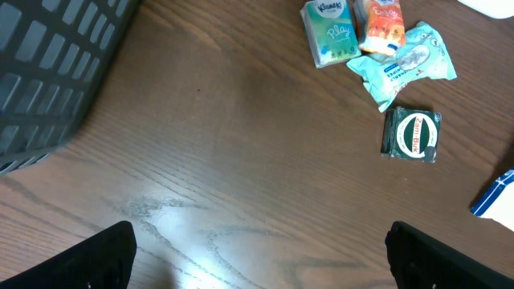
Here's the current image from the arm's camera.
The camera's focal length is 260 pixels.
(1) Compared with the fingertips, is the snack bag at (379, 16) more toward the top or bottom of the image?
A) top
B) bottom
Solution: A
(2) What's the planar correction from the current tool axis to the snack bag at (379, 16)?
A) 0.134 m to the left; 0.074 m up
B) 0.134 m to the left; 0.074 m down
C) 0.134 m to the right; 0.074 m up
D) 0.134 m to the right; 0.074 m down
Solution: C
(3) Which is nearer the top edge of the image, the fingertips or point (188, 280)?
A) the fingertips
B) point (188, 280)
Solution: A
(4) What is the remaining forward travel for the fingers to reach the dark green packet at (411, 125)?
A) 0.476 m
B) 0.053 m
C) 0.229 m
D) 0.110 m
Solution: C
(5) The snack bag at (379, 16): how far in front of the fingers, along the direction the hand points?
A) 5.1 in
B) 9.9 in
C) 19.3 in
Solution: B
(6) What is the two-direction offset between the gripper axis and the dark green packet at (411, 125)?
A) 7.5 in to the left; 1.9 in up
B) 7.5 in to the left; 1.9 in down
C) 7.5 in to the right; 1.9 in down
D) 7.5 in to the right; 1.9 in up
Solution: C
